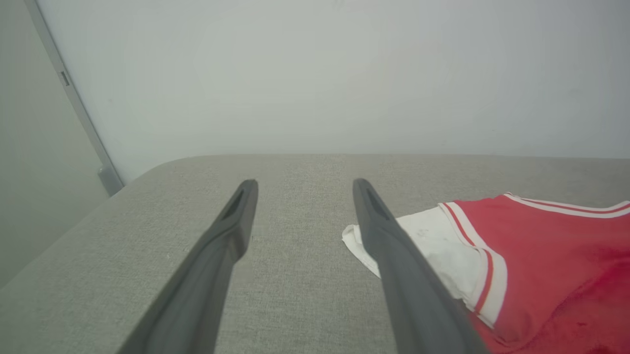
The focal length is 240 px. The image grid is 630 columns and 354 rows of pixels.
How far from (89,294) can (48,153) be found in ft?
1.929

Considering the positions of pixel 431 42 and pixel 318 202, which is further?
pixel 431 42

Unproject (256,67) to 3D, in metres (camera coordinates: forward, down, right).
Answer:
(0.559, -0.236, -0.130)

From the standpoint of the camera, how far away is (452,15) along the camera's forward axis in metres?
0.472

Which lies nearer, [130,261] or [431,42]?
[130,261]

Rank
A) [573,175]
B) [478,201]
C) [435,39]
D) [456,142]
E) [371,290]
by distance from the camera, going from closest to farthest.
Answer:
[371,290]
[478,201]
[573,175]
[435,39]
[456,142]

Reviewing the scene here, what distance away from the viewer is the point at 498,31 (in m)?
0.475

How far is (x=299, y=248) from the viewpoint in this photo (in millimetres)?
248

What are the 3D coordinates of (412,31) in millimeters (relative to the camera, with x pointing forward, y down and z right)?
(493, -284, 207)

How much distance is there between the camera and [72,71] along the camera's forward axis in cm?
60.4

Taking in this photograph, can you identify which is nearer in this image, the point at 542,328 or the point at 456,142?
the point at 542,328

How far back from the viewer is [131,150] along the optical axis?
0.721 metres

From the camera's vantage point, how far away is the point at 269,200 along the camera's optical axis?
32.2 centimetres

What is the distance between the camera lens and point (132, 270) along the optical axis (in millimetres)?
239

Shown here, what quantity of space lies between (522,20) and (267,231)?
63.1 centimetres

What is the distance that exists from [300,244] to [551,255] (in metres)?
0.218

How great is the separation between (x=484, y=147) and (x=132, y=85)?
91.5 centimetres

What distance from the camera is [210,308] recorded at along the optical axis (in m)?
0.061

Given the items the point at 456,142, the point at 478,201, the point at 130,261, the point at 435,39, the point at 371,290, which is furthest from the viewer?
the point at 456,142

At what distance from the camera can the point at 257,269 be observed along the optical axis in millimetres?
230

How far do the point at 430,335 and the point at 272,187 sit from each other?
311mm

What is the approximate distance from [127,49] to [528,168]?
852 mm

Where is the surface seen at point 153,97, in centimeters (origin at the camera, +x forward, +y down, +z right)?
(62.3, -18.7, -41.4)
